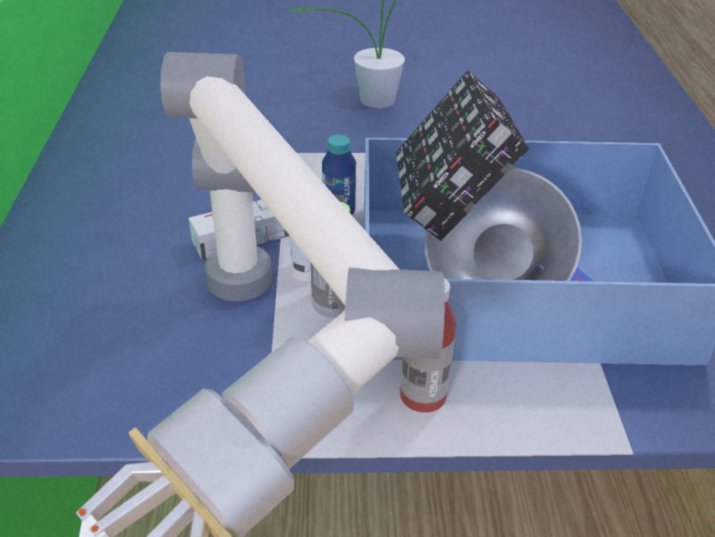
Of the box located at 457,156 and the bowl located at 512,234, the shallower in depth is the box.
Looking through the camera, the bottle located at 340,171 is about 1.084 m away.
In the depth comparison of point 234,430 and point 488,342, the closer one is point 234,430.
